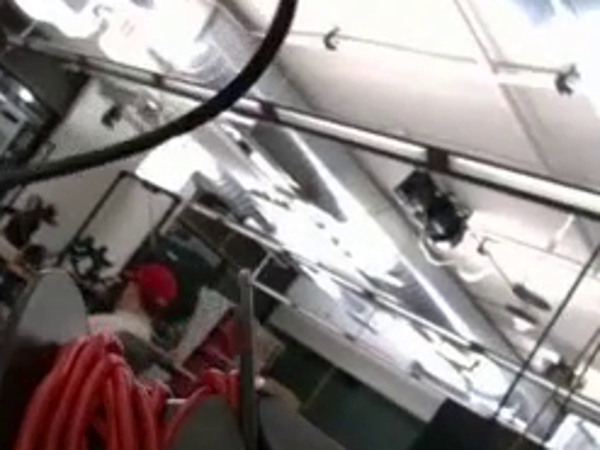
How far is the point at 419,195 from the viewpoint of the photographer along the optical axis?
5.276m

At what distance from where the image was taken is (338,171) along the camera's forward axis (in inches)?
207.06

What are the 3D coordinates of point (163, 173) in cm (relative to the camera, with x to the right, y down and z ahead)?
(-90.8, -33.1, 518.1)

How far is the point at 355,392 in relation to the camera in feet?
16.593

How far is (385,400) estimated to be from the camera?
198.94 inches

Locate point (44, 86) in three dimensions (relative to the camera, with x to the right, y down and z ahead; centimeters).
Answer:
(-167.5, -90.7, 506.8)

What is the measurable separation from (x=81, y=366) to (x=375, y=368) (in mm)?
5122

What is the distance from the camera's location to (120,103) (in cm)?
521.5

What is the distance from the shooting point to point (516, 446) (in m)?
2.766

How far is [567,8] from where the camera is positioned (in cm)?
294.3

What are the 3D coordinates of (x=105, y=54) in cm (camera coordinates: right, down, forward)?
(-128.1, -110.6, 513.8)

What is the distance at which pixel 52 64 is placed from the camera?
16.736 feet

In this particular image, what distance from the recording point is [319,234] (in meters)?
5.247
